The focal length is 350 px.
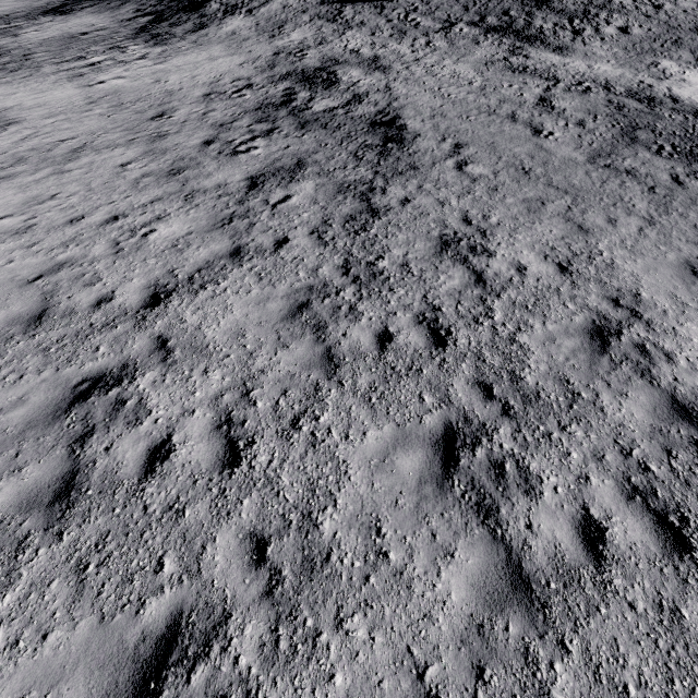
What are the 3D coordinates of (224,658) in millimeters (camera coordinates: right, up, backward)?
(-1259, -3116, -3518)

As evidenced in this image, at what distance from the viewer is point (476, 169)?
479 inches

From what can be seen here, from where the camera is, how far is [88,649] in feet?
11.6

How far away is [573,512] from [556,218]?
8.48 meters

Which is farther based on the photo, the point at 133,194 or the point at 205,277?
the point at 133,194

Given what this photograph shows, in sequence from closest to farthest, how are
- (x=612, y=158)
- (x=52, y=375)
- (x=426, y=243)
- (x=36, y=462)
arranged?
(x=36, y=462) < (x=52, y=375) < (x=426, y=243) < (x=612, y=158)

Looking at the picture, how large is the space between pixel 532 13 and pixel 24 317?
1496 inches

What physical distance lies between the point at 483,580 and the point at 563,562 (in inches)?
39.9

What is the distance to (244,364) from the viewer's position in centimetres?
612

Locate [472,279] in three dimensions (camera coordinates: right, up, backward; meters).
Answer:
(2.81, 1.57, -7.91)

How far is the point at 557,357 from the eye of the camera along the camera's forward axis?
6.35 m

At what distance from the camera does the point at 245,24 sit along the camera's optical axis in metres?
29.8

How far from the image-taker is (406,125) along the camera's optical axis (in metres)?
14.9

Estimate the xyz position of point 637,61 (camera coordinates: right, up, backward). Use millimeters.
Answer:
(17216, 17151, -20828)

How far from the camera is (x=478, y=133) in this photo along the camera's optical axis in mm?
14266

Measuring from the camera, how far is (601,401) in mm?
5699

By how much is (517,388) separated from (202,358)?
547 cm

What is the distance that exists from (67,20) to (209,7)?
1422cm

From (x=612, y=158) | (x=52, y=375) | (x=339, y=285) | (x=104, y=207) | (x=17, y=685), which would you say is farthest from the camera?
(x=612, y=158)

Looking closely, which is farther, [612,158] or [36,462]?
[612,158]

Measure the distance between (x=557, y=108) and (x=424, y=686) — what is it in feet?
69.2

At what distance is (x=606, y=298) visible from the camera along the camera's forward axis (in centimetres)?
753

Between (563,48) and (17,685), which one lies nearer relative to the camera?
(17,685)
